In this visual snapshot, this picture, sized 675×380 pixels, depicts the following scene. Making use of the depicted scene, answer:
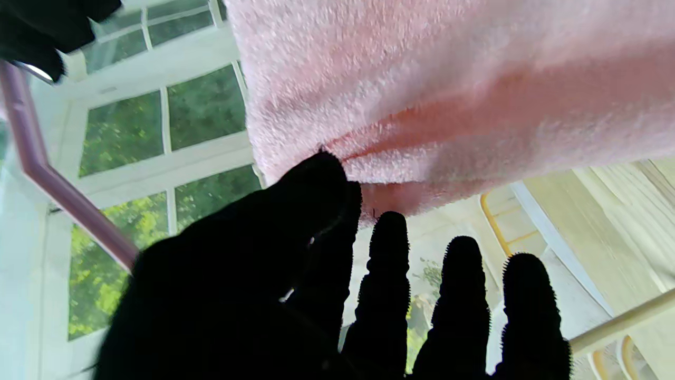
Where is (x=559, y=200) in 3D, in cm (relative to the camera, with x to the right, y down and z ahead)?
(30.0, 1.3, 40.1)

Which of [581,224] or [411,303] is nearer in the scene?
[581,224]

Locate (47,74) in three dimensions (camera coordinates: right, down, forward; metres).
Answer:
(-0.146, -0.057, 0.139)

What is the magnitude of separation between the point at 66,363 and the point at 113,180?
12.96 inches

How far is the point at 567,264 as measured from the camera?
0.448m

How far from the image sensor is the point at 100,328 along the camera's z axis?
446 millimetres

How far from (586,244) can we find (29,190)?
0.965 m

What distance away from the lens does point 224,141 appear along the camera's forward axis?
0.620 meters

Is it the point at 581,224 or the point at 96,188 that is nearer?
the point at 581,224

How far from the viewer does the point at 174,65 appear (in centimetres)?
71.6

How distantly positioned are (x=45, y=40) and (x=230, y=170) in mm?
461

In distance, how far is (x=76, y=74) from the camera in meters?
0.716

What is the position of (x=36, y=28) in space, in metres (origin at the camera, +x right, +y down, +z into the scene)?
(-0.148, -0.078, 0.134)

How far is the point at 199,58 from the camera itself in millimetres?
717

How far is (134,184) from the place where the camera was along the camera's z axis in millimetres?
585

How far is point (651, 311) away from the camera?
0.265 metres

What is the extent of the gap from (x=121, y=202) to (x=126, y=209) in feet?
0.071

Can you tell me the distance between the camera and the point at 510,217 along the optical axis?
0.543 meters

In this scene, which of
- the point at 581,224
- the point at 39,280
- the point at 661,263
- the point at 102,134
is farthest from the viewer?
the point at 102,134

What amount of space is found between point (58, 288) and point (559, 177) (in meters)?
0.790

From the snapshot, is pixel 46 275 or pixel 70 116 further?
pixel 70 116

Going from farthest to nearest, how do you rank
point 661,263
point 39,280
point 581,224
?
point 39,280, point 581,224, point 661,263

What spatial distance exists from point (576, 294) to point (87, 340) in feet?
2.506
